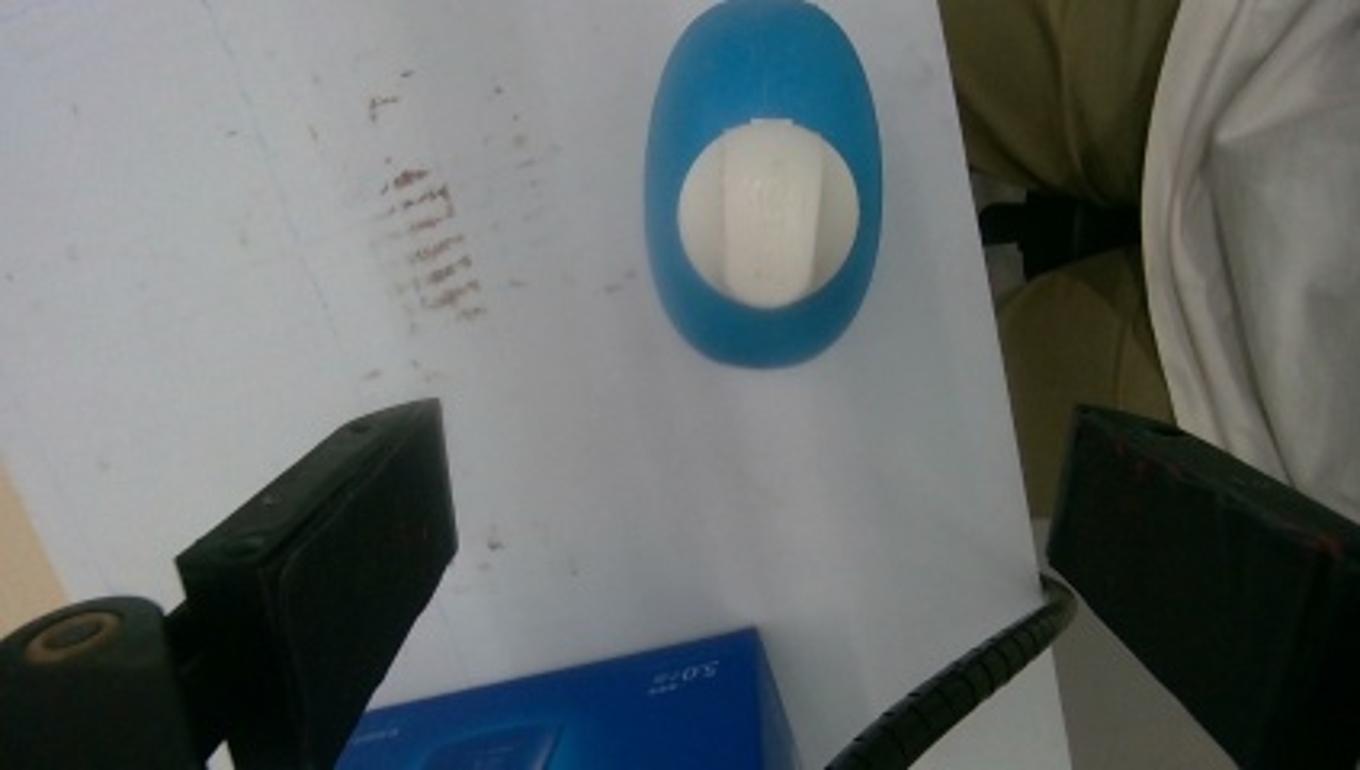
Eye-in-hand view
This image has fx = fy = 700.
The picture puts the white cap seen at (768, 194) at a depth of 12.2cm.
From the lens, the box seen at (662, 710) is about 31.9cm away.
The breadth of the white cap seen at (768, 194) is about 3.3cm.
